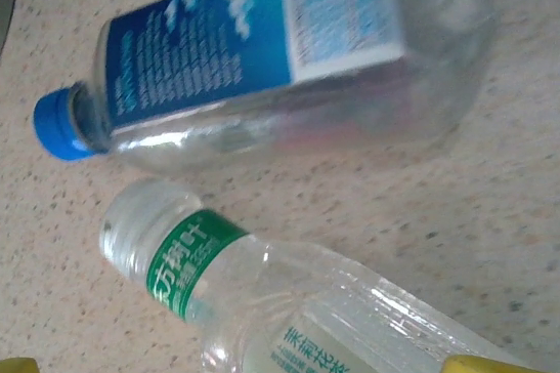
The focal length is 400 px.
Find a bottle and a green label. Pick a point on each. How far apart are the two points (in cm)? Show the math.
Bottle: at (233, 68), depth ≈ 11.2 cm
Green label: at (197, 240), depth ≈ 13.2 cm
Difference in the image plane ≈ 5.0 cm
Depth difference = 13.2 - 11.2 = 2.0 cm
Total distance = √(difference in the image plane² + depth difference²) = √(5.0² + 2.0²) = 5.4 cm
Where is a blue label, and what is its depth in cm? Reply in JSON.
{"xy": [210, 44], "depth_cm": 11.5}
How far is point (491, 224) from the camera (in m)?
0.135
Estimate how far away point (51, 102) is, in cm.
16.2
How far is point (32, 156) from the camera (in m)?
0.226
